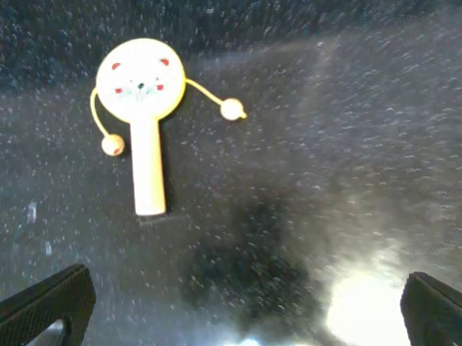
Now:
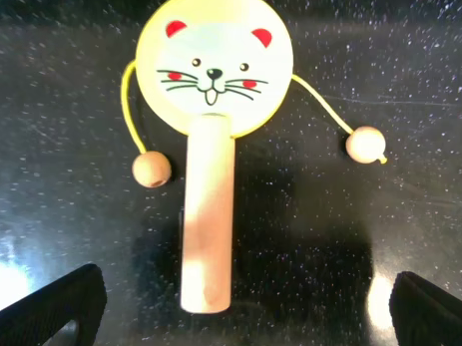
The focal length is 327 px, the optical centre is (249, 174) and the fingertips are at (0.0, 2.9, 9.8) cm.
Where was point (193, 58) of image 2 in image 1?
[128, 80]
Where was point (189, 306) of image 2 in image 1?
[140, 211]
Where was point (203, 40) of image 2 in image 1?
[131, 69]
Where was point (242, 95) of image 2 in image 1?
[157, 93]
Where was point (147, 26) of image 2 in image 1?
[101, 66]
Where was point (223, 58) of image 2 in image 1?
[143, 76]
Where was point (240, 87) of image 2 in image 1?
[155, 89]
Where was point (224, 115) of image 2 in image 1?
[148, 106]
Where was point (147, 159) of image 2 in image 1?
[109, 138]
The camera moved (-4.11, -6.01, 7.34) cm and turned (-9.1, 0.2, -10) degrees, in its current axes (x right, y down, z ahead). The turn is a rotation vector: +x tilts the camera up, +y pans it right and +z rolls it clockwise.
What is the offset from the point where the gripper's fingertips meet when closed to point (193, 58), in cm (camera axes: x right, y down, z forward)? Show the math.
In image 1: (128, 80)
Lens distortion: small
With the camera's turn undone = (128, 80) rotated by (9.1, -0.2, 10) degrees = (143, -1)
Shift in y = -1 - 58 = -59 px
Pixels from centre = -1 - 174 = -175 px
Depth = (focal length * move down - pixels from centre * move ahead) / shift = (327 * (-6.01) - (-175) * 7.34) / (-59) = (-1965.27 - (-1284.5)) / (-59) = -680.77 / (-59) = 11.5 cm
Right of the camera = (x - centre x) * depth / focal length = (193 - 249) * 11.5 / 327 = -2.0 cm
Down from the camera = (y - centre y) * depth / focal length = (58 - 174) * 11.5 / 327 = -4.1 cm
Offset = (right, down, depth) - fingertips = (-2.0, -4.1, 11.5) - (0.0, 2.9, 9.8) = (-2.0, -7.0, 1.7) cm
Between the fingers? no
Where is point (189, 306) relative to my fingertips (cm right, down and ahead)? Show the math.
In image 1: (140, 211)
Lens distortion: small
With the camera's turn undone = (140, 211) rotated by (9.1, -0.2, 10) degrees = (139, 140)
Shift in y = 140 - 306 = -166 px
Pixels from centre = 140 - 174 = -34 px
Depth = (focal length * move down - pixels from centre * move ahead) / shift = (327 * (-6.01) - (-34) * 7.34) / (-166) = (-1965.27 - (-249.56)) / (-166) = -1715.71 / (-166) = 10.3 cm
Right of the camera = (x - centre x) * depth / focal length = (189 - 249) * 10.3 / 327 = -1.9 cm
Down from the camera = (y - centre y) * depth / focal length = (306 - 174) * 10.3 / 327 = 4.2 cm
Offset = (right, down, depth) - fingertips = (-1.9, 4.2, 10.3) - (0.0, 2.9, 9.8) = (-1.9, 1.3, 0.5) cm
Between the fingers? maybe
